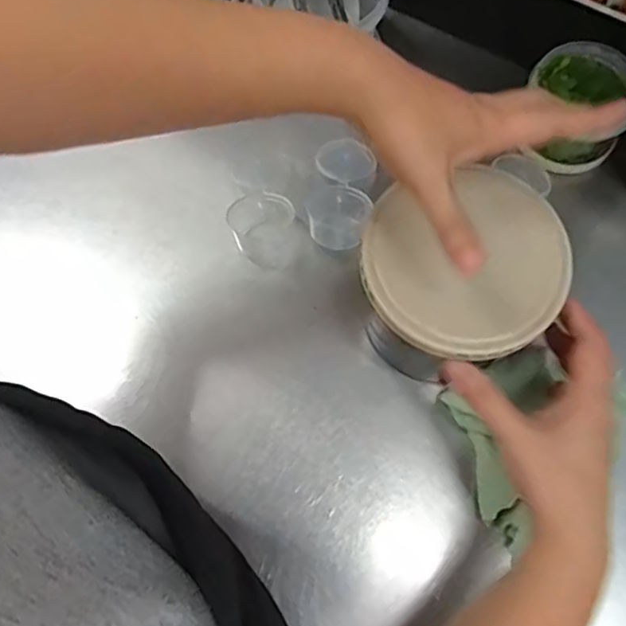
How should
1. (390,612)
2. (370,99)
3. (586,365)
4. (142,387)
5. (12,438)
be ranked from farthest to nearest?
1. (142,387)
2. (390,612)
3. (586,365)
4. (370,99)
5. (12,438)

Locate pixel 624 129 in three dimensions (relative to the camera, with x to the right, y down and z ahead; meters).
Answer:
(0.242, -0.143, 0.459)

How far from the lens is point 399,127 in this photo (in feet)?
0.956

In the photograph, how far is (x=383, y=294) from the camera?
14.08 inches

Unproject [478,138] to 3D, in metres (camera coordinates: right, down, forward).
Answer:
(0.084, -0.089, 0.302)

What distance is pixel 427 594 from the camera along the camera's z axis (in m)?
0.406

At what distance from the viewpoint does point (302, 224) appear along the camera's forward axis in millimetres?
480

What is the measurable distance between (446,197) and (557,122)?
3.02 inches

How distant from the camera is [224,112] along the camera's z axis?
0.274 meters

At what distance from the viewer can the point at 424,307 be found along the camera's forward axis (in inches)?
14.20

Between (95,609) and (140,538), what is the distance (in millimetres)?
42

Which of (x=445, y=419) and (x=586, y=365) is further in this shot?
(x=445, y=419)

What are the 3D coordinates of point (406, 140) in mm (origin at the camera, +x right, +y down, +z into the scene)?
(46, -85, 293)

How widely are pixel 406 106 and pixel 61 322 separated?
0.317 m

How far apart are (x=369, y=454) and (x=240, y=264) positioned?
179 millimetres

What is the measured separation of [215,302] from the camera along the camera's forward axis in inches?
18.94

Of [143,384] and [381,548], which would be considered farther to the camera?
[143,384]

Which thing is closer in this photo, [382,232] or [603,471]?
[603,471]

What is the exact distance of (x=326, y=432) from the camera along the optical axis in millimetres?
439

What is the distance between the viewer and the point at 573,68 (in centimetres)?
47.8

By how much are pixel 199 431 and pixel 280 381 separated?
7.0cm

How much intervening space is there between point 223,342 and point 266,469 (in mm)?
106

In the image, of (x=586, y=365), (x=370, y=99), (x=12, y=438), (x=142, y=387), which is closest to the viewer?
(x=12, y=438)
